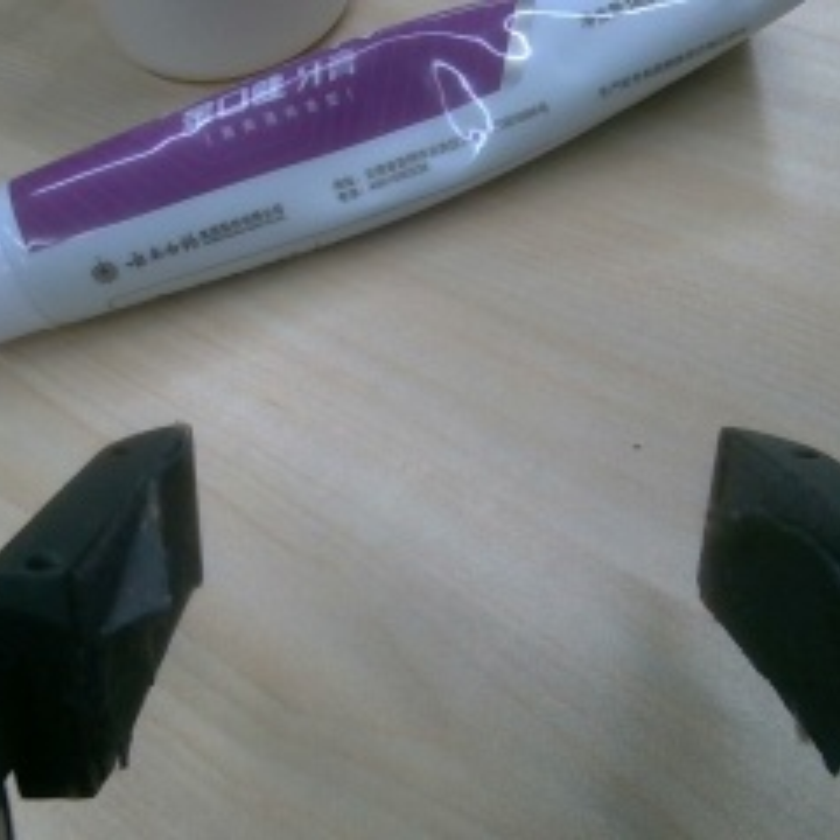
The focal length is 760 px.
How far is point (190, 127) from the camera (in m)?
0.147
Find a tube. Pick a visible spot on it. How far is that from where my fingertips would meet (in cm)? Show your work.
Where the fingertips would meet: at (440, 464), depth ≈ 11.2 cm
Tube: at (341, 145), depth ≈ 15.0 cm
Ahead = object depth − fingertip depth = 15.0 − 11.2 = 3.8 cm
Right of the fingertips ≈ -1.6 cm
Down from the fingertips ≈ -6.1 cm
Straight-line distance = √(ahead² + right² + down²) = √(3.8² + (-1.6)² + (-6.1)²) = 7.4 cm
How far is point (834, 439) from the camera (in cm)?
13.1
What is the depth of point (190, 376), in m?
0.154
